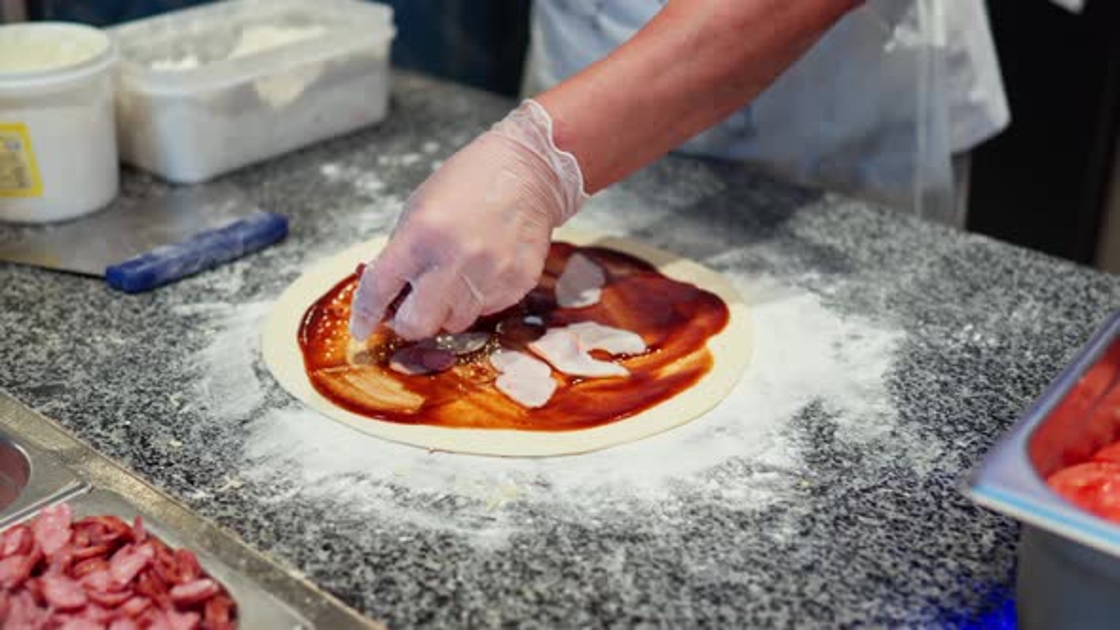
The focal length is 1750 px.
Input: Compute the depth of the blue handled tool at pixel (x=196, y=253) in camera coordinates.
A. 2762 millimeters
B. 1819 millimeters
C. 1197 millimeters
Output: C
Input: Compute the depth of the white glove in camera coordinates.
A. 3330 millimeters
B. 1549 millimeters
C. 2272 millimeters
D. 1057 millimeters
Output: D
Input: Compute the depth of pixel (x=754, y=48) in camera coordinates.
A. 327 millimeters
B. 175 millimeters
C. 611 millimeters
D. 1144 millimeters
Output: D
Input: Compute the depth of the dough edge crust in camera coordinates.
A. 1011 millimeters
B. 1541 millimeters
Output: A
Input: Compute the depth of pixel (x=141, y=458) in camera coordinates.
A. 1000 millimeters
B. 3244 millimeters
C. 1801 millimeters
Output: A
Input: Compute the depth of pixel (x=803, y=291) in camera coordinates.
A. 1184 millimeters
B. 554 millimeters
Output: A
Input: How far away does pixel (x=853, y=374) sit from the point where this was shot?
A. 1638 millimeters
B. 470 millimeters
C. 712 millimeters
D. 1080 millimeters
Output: D
